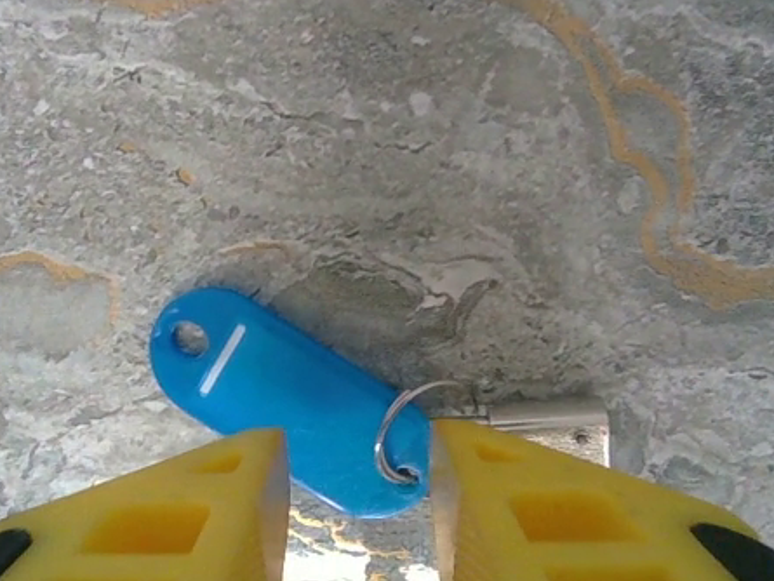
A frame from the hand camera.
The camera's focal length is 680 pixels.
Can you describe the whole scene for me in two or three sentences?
A blue plastic key tag with a metal ring lies on a grey, stone-patterned surface with tan veins. Two yellow gripper fingers reach in from the bottom of the view, on either side of the tag's lower end. A silvery metal piece is partly visible behind the right finger.
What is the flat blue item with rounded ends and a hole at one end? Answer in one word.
Tag
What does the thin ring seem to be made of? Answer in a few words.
Silvery metal
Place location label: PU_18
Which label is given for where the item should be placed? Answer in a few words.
PU_18
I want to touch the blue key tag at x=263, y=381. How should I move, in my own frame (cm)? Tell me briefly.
1.4 cm left, 0.3 cm up and 1.2 cm forward, gripper frame.
